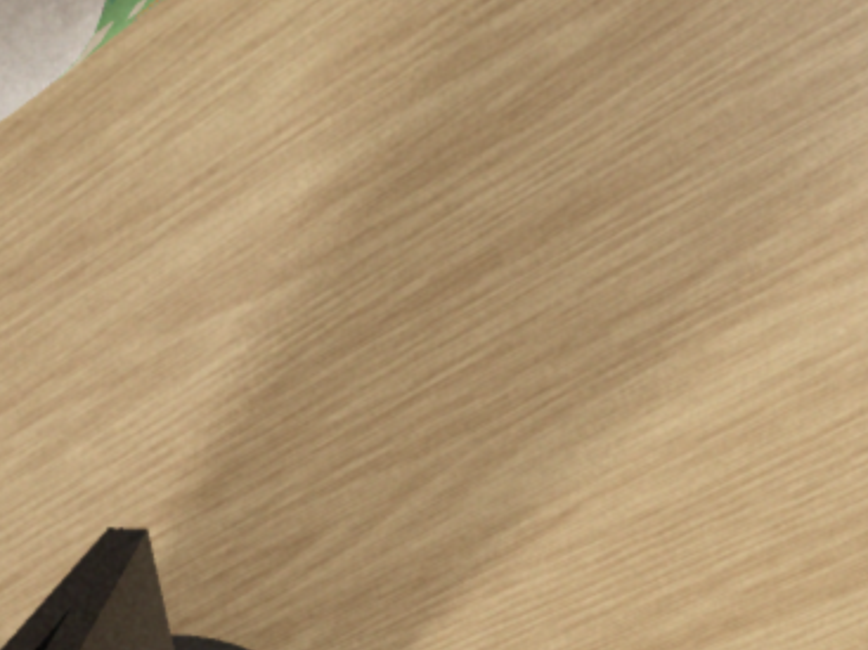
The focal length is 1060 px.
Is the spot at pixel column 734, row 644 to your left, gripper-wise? No.
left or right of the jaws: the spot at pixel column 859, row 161 Right.
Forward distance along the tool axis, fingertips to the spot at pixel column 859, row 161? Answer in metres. 0.164 m.
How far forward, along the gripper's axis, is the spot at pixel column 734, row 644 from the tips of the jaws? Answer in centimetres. 15.5 cm.
